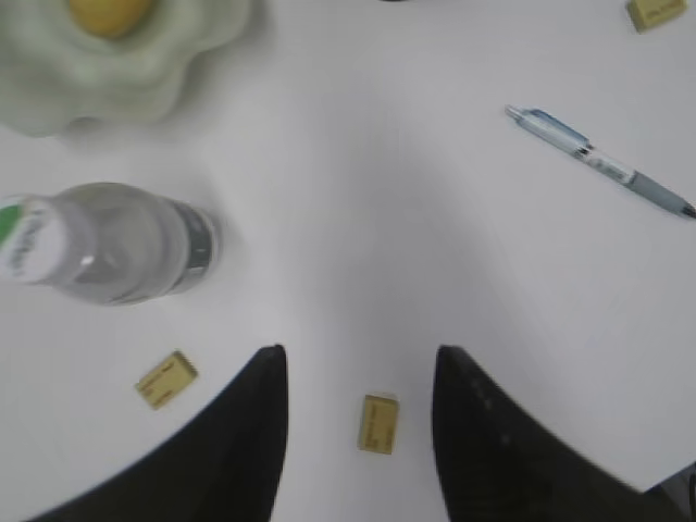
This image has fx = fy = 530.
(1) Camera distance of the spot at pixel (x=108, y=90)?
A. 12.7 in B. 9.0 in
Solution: A. 12.7 in
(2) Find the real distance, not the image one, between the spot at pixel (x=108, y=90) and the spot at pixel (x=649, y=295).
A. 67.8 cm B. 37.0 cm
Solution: B. 37.0 cm
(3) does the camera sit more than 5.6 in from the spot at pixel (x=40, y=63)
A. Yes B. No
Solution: A. Yes
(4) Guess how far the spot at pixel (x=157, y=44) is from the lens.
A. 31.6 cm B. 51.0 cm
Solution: A. 31.6 cm
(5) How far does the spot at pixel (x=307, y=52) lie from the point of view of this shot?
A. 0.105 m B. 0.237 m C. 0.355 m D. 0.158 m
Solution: C. 0.355 m
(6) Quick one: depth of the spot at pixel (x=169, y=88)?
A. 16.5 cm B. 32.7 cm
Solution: B. 32.7 cm
